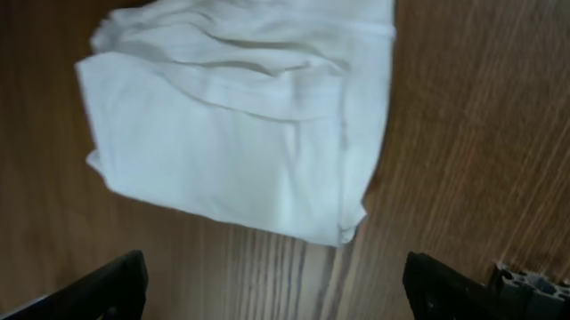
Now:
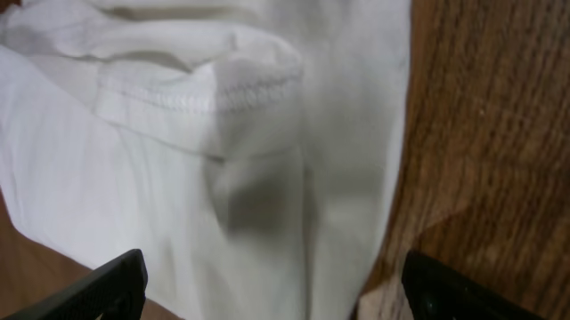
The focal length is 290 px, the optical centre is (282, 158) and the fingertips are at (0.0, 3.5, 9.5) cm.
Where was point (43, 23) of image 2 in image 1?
[160, 41]
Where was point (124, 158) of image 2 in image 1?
[212, 124]
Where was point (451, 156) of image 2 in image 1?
[409, 118]
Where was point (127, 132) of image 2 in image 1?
[221, 109]
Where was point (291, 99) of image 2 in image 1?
[338, 92]
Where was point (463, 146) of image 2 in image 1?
[415, 113]
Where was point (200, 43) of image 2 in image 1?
[286, 61]
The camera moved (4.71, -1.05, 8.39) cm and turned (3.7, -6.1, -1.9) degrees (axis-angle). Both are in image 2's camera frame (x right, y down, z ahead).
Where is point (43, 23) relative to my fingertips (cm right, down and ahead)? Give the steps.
In image 1: (160, 41)
Lens distortion: small
With the camera's turn undone = (160, 41) rotated by (-3.7, 6.1, 1.9) degrees = (201, 63)
Shift in x = 201 - 43 = 158 px
Pixels from centre = 201 - 282 = -81 px
Depth = (focal length * move right - pixels from centre * move ahead) / shift = (290 * 4.71 - (-81) * 8.39) / 158 = (1365.9 - (-679.59)) / 158 = 2045.49 / 158 = 12.9 cm
Right of the camera ≈ -10.8 cm
Down from the camera ≈ -6.2 cm
Offset = (right, down, depth) - fingertips = (-10.8, -6.2, 12.9) - (0.0, 3.5, 9.5) = (-10.8, -9.7, 3.4) cm
Between the fingers? no
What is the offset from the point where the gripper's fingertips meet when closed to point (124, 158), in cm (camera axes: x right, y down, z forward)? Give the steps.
In image 1: (212, 124)
Lens distortion: small
With the camera's turn undone = (212, 124) rotated by (-3.7, 6.1, 1.9) degrees = (245, 142)
Shift in x = 245 - 124 = 121 px
Pixels from centre = 245 - 282 = -37 px
Depth = (focal length * move right - pixels from centre * move ahead) / shift = (290 * 4.71 - (-37) * 8.39) / 121 = (1365.9 - (-310.43)) / 121 = 1676.33 / 121 = 13.9 cm
Right of the camera = (x - centre x) * depth / focal length = (124 - 282) * 13.9 / 290 = -7.6 cm
Down from the camera = (y - centre y) * depth / focal length = (158 - 158) * 13.9 / 290 = 0.0 cm
Offset = (right, down, depth) - fingertips = (-7.6, 0.0, 13.9) - (0.0, 3.5, 9.5) = (-7.6, -3.5, 4.4) cm
Between the fingers? no
